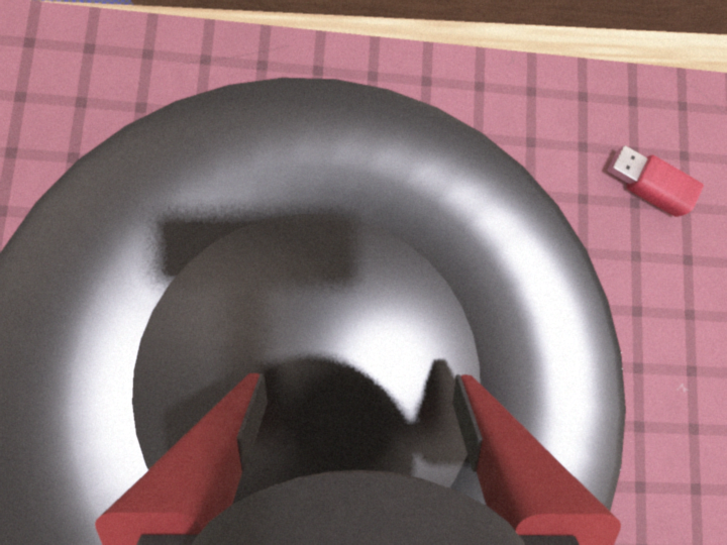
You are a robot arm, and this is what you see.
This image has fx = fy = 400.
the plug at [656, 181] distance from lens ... 17.1cm
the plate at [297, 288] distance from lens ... 16.1cm
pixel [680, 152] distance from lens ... 18.4cm
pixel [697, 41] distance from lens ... 19.3cm
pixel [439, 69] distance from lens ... 18.1cm
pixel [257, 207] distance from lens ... 16.2cm
